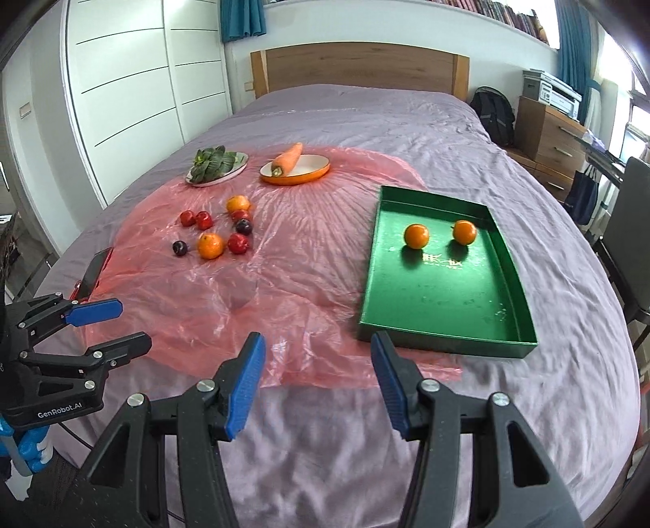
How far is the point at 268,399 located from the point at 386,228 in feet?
1.008

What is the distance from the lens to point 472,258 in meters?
0.337

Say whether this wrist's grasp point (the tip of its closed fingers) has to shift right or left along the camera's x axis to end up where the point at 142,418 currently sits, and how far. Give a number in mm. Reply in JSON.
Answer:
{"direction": "left", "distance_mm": 56}

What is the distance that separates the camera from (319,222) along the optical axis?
401 millimetres

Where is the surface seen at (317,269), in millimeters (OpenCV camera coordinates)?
(0, -4, 329)

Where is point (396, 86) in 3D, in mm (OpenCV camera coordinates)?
(535, -1253, 1281)

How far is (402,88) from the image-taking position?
1.276m

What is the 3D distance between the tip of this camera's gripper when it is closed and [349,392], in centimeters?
12.2

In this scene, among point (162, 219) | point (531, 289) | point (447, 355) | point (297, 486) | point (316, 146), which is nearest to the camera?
point (297, 486)

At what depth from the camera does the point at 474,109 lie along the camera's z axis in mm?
1151

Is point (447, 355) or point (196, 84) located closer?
point (447, 355)

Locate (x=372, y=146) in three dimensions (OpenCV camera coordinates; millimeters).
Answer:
(171, -387, 689)

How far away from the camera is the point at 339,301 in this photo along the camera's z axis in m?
0.295

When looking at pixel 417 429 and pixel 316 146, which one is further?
pixel 316 146

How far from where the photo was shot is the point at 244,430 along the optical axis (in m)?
0.200

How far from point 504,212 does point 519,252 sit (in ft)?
0.466

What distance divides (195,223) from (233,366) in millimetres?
445

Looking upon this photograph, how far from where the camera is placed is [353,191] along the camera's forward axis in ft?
1.563

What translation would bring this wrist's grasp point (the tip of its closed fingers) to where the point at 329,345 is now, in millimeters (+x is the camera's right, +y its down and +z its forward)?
(10, 33, 105)

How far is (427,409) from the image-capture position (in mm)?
68

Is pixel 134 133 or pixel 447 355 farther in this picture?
pixel 134 133

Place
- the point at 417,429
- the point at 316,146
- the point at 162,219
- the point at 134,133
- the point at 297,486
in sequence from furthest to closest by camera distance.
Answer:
the point at 134,133 → the point at 316,146 → the point at 162,219 → the point at 297,486 → the point at 417,429

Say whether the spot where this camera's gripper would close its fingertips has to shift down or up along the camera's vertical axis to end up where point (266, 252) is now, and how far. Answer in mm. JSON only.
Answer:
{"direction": "up", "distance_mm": 66}

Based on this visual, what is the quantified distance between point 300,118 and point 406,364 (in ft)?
3.833

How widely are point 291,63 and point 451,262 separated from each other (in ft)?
5.990

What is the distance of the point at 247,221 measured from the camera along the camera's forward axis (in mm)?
411

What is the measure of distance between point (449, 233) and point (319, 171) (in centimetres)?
31.3
